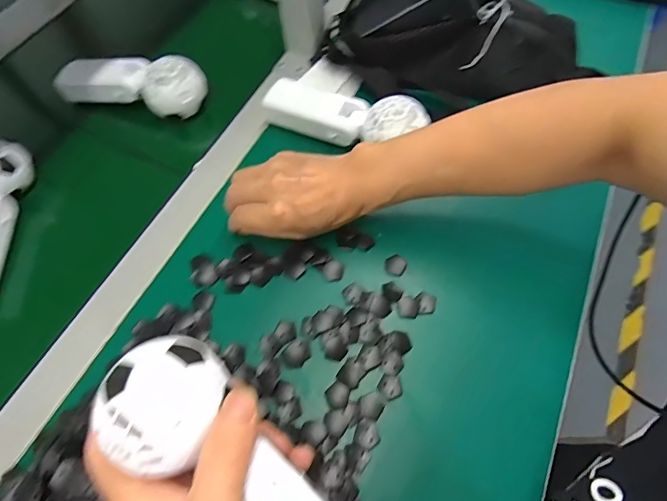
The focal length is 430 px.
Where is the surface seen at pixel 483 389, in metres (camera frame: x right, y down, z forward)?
(0.115, 0.106, 0.325)

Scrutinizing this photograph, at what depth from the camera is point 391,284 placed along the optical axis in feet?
1.210

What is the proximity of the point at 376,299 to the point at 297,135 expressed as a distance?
0.208 m

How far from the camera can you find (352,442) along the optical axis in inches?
12.14

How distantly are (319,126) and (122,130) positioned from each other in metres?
0.246

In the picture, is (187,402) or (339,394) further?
(339,394)

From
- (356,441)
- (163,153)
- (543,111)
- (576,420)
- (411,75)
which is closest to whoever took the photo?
(543,111)

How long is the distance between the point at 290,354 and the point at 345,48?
356mm

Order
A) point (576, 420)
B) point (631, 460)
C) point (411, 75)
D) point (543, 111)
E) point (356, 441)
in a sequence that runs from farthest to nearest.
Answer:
point (576, 420) > point (411, 75) > point (356, 441) > point (543, 111) > point (631, 460)

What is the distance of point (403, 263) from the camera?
0.375m

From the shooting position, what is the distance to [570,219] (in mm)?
373

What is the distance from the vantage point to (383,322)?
13.81 inches

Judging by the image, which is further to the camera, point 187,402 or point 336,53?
point 336,53

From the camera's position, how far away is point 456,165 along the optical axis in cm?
31.4

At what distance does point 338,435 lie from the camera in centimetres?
31.3

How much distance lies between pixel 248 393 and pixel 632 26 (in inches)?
27.08

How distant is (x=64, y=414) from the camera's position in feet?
1.097

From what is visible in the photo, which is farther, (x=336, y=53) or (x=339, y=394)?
(x=336, y=53)

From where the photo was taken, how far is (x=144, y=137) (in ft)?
1.681

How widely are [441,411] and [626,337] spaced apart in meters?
0.999

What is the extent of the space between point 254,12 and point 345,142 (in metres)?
0.340

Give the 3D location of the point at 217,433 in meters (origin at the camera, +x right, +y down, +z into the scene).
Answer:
(-0.053, 0.083, 0.193)

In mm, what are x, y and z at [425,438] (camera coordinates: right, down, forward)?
(68, 138, 312)
